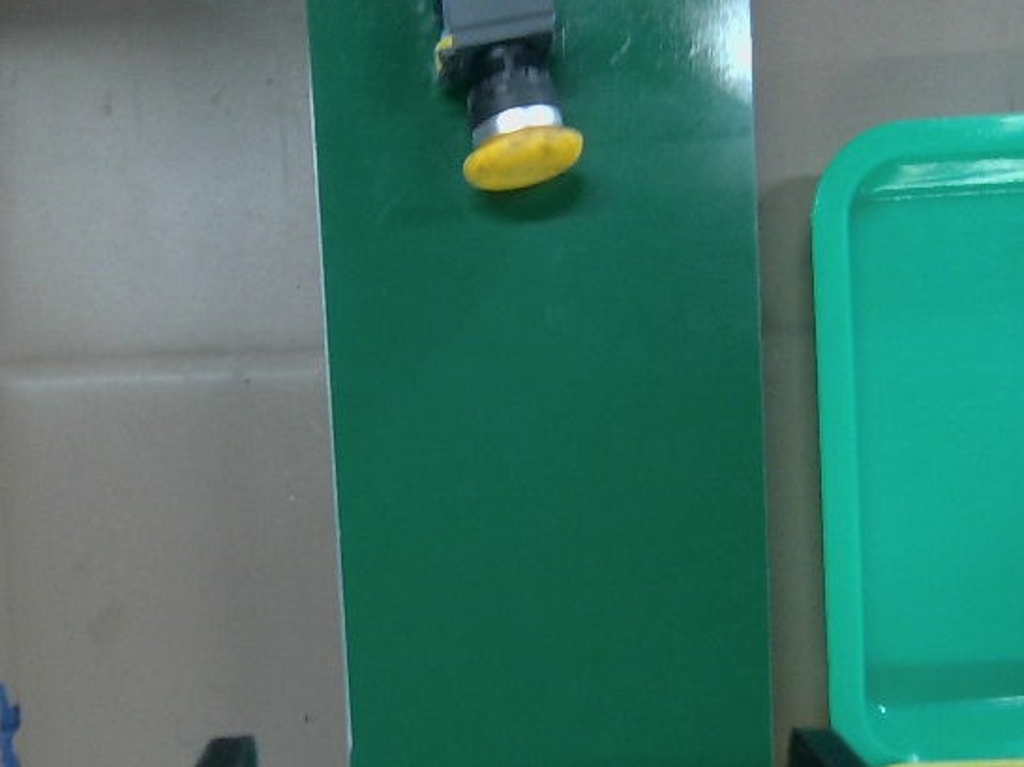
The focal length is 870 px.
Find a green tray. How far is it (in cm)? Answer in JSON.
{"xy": [931, 214], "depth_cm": 35.8}
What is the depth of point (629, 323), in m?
0.294
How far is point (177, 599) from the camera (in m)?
0.374
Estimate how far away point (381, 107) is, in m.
0.288
